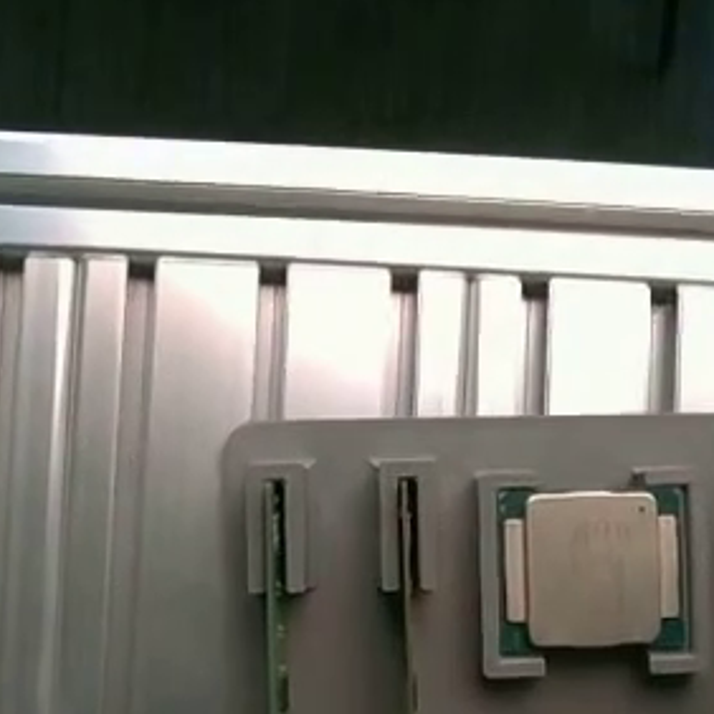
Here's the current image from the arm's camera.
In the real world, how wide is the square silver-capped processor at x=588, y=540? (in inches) 1.5 in
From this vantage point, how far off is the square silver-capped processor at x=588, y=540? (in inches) 11.0 in
